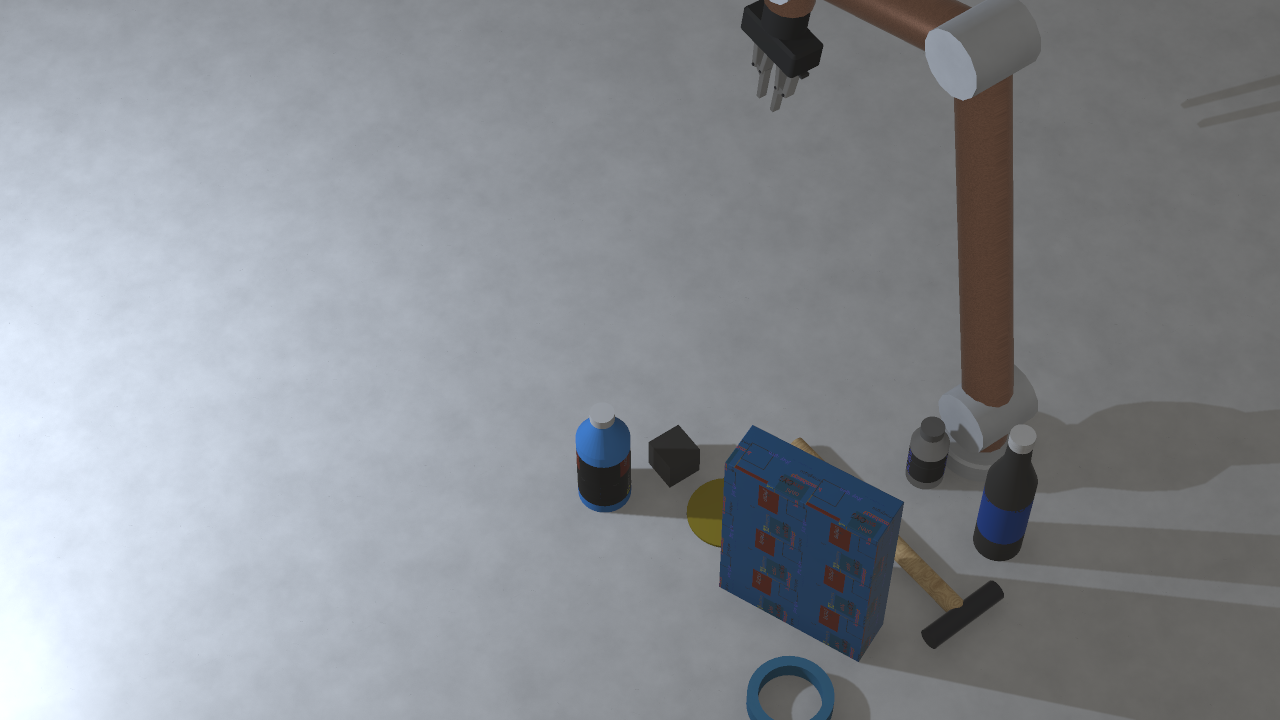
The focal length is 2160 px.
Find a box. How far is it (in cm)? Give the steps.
Position in the image: (807, 542)
Edges: (723, 501), (889, 586)
Size in pixels = sqrt((889 - 723)^2 + (586 - 501)^2) = 186 px
True size ≈ 21.3 cm
Distance = focal length * true size / size in pixels = 2160 * 21.3 / 186 = 247.4 cm
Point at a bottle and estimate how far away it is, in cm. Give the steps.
Position in the image: (1007, 498)
Edges: (984, 486), (1033, 498)
Size in pixels = sqrt((1033 - 984)^2 + (498 - 486)^2) = 50 px
True size ≈ 5.9 cm
Distance = focal length * true size / size in pixels = 2160 * 5.9 / 50 = 254.9 cm
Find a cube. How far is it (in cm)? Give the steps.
Position in the image: (674, 456)
Edges: (661, 434), (686, 477)
Size in pixels = sqrt((686 - 661)^2 + (477 - 434)^2) = 50 px
True size ≈ 6.3 cm
Distance = focal length * true size / size in pixels = 2160 * 6.3 / 50 = 272.2 cm
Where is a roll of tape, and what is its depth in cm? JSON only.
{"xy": [792, 669], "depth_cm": 253.7}
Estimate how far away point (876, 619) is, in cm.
253.5
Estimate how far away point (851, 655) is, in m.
2.555
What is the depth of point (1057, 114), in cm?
307.1
